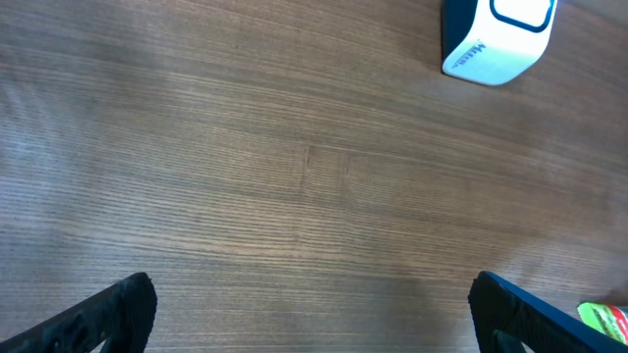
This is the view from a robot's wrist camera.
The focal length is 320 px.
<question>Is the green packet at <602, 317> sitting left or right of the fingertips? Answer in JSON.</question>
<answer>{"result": "right"}</answer>
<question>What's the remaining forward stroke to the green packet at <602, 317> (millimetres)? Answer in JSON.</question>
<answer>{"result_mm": 154}</answer>
